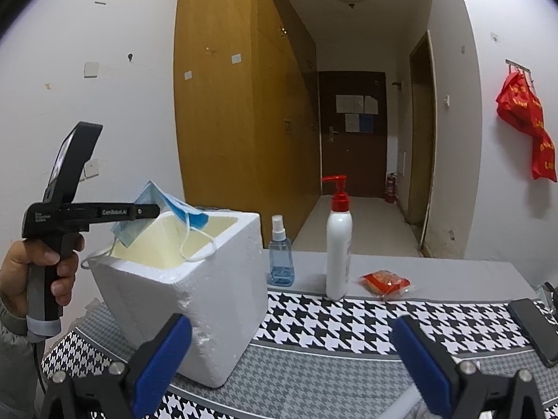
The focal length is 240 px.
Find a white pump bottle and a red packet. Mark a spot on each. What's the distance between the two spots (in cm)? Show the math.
White pump bottle: pixel (338, 250), depth ≈ 35.8 cm
Red packet: pixel (386, 284), depth ≈ 39.0 cm
Gap across the image ≈ 10.9 cm
Depth gap = 39.0 - 35.8 = 3.2 cm
Straight-line distance = √(gap across the image² + depth gap²) = √(10.9² + 3.2²) = 11.4 cm
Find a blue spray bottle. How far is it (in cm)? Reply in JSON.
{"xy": [281, 262], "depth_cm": 43.4}
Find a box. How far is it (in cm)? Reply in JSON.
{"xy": [212, 294], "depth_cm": 22.5}
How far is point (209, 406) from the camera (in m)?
0.226
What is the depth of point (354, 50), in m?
2.737
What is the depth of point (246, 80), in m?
1.156
